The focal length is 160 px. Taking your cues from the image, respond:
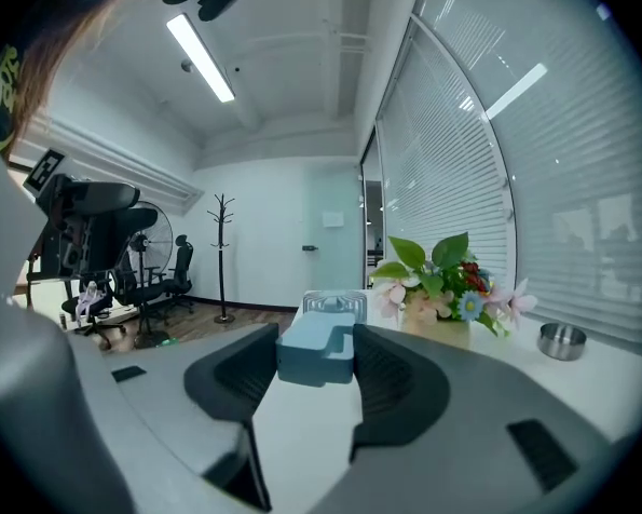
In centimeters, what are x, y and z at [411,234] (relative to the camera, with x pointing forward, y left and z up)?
(95.4, -58.0, 13.6)

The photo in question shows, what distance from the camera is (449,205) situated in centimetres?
59.3

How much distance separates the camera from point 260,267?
2.321m

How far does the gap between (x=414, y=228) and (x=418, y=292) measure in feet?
2.827

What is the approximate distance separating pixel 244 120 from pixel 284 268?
99.24 inches

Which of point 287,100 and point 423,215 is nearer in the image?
point 423,215

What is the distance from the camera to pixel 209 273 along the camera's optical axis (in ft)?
7.818

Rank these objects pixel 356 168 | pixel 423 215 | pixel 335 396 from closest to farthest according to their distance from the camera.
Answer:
pixel 335 396, pixel 423 215, pixel 356 168

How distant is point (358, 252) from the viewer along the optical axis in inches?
87.58

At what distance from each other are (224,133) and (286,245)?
2.587 m

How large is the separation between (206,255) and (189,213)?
2.902 ft

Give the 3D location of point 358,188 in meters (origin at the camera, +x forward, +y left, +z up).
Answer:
(2.198, -0.552, 0.990)

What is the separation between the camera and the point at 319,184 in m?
2.220

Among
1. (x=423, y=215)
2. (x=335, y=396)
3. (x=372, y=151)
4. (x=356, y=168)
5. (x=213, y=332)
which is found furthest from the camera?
(x=356, y=168)

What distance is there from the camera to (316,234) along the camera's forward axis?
88.19 inches

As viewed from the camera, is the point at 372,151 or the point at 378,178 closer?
the point at 372,151

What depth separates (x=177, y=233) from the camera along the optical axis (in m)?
2.334

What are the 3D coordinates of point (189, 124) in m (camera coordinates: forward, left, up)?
(1.897, 2.412, 2.369)

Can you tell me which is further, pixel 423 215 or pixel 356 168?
pixel 356 168

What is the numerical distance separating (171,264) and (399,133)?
11.818 feet

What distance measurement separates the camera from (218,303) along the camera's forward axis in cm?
239.7

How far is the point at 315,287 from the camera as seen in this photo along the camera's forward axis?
2.286 metres

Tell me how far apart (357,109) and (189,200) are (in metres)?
3.267
